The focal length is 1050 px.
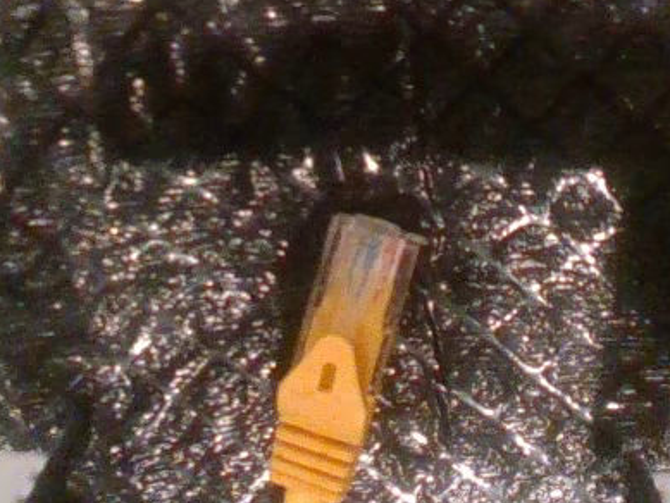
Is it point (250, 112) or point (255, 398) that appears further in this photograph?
point (255, 398)

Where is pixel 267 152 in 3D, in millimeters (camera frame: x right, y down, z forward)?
(-9, -13, 133)

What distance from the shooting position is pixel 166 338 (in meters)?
0.147

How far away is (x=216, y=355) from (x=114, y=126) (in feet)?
0.118

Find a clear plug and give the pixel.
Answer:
[369, 271]

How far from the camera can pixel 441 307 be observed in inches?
5.66

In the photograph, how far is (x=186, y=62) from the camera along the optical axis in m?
0.128

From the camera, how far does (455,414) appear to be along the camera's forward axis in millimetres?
152

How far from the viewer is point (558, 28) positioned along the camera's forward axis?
0.408 feet

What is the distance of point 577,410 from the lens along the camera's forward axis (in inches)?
5.94

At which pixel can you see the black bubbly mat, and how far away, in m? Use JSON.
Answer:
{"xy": [50, 74], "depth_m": 0.129}

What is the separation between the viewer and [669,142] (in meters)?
0.131

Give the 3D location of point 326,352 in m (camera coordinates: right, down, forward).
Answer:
(-0.001, 0.013, 0.131)

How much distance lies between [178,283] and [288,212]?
1.9cm

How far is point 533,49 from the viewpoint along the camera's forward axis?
0.412ft

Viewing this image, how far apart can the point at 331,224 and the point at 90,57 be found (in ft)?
0.120

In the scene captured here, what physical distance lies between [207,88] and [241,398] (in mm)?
47

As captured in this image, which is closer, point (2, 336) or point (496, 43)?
point (496, 43)
